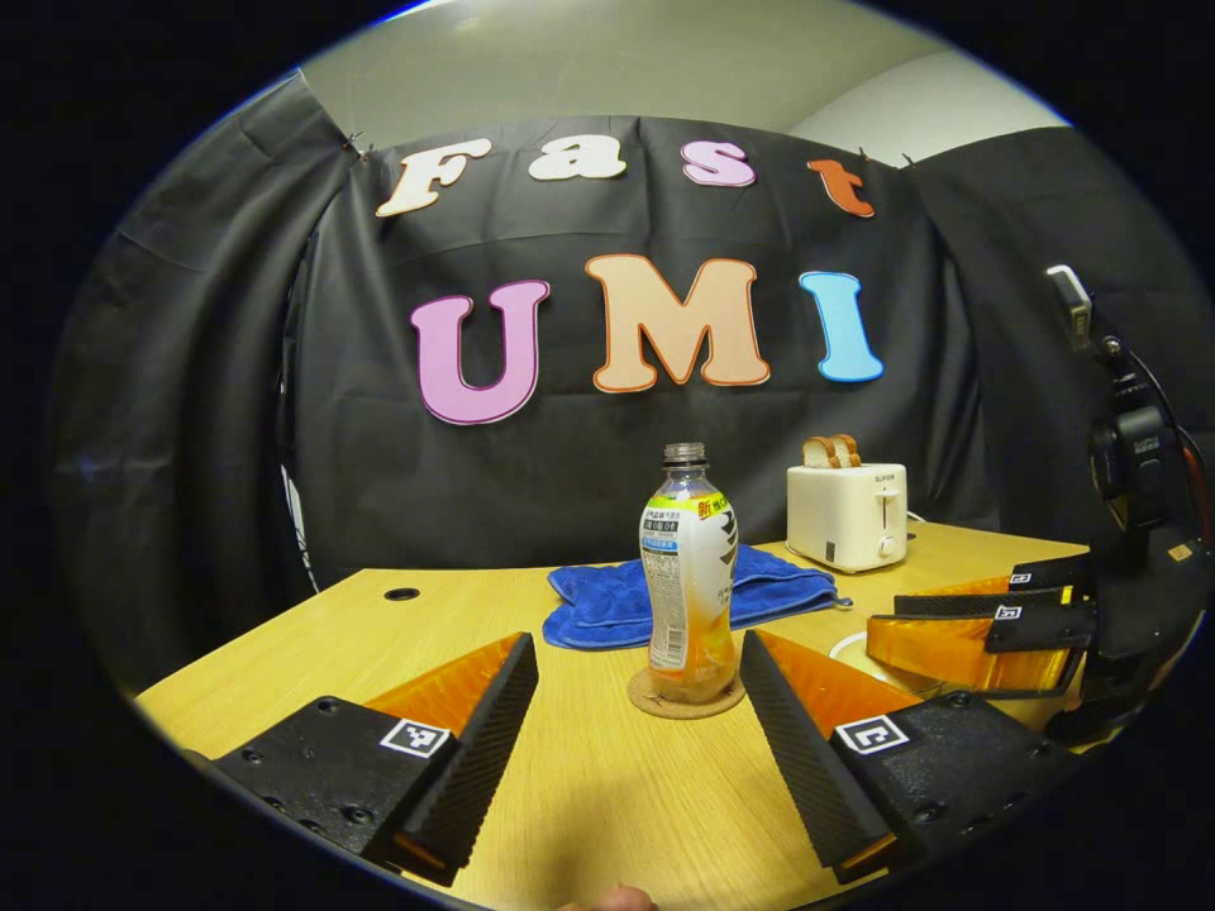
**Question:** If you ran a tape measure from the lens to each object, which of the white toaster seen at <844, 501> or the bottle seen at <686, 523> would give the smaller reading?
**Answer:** the bottle

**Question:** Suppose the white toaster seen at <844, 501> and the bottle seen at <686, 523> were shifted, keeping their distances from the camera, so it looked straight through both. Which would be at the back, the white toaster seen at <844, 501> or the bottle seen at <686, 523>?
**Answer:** the white toaster

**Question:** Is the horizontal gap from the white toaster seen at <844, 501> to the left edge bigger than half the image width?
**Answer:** yes

